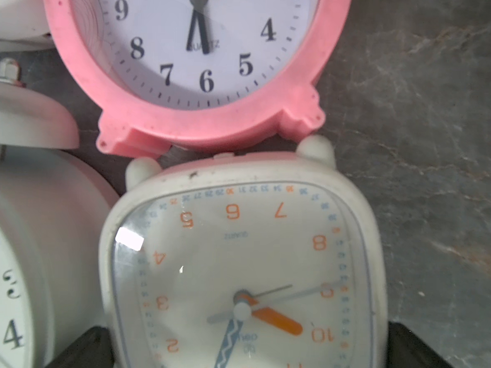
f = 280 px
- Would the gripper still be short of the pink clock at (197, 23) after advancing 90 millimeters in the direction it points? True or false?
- False.
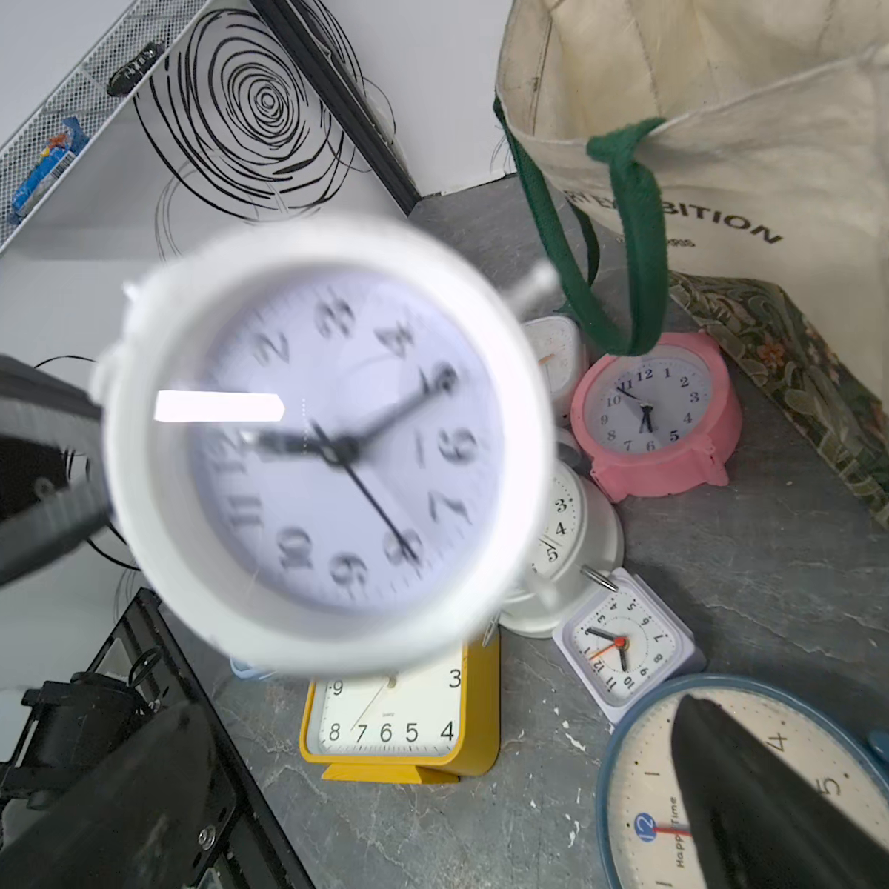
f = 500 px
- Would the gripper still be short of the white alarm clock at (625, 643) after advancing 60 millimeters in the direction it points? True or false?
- True.
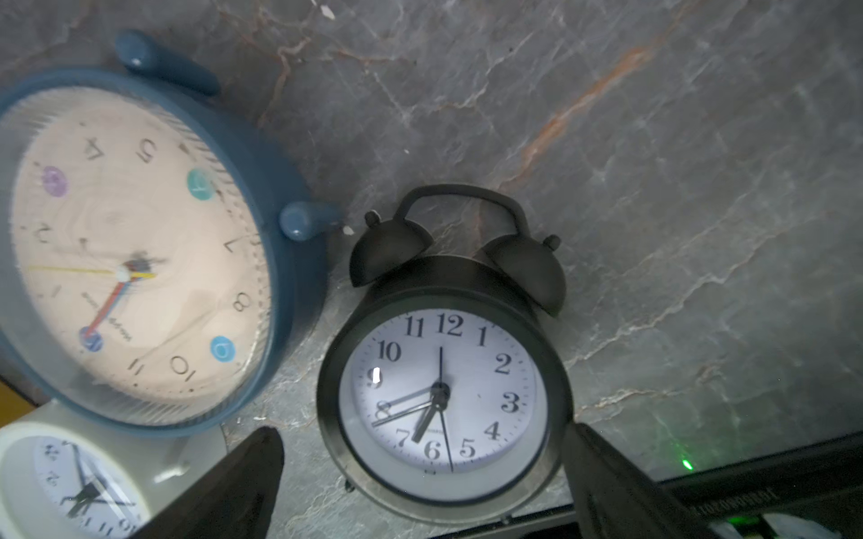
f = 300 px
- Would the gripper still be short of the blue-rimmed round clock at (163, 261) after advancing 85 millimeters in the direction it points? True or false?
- False.
